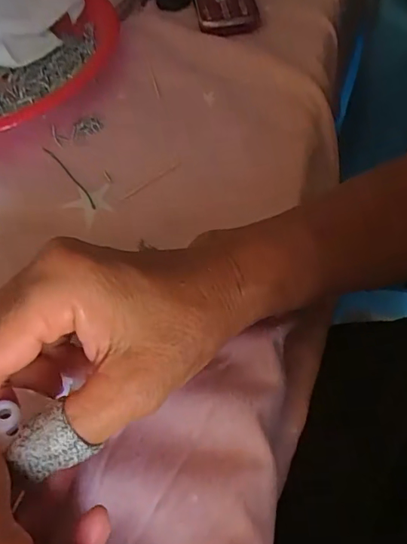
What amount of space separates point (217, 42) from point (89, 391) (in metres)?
0.344

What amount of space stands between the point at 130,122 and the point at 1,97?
111 millimetres

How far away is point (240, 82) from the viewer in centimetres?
40.1

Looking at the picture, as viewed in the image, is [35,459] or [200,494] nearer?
[35,459]

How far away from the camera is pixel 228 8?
0.439m

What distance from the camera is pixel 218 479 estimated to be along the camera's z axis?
225mm

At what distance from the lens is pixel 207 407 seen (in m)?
0.242

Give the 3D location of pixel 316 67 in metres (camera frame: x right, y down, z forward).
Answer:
(0.087, -0.158, 0.400)

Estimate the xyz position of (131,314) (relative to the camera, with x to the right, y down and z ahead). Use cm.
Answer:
(-2.8, 1.7, 19.8)

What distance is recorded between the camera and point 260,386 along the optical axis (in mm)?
250

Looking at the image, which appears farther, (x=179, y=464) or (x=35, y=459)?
(x=179, y=464)

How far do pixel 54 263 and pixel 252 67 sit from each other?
28.9cm

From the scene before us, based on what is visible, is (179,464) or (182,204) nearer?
(179,464)

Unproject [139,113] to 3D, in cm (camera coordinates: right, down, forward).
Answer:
(-5.0, -12.1, 39.1)

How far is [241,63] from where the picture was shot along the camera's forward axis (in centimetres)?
41.7

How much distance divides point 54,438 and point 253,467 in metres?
0.092

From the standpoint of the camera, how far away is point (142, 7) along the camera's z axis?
18.75 inches

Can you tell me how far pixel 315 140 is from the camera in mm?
369

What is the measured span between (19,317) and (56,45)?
0.326 metres

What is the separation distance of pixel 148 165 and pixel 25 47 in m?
0.173

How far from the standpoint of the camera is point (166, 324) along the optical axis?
0.204 m

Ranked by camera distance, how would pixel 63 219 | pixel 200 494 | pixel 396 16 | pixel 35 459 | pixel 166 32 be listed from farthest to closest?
pixel 396 16, pixel 166 32, pixel 63 219, pixel 200 494, pixel 35 459

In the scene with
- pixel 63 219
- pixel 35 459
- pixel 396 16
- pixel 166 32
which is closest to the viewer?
pixel 35 459
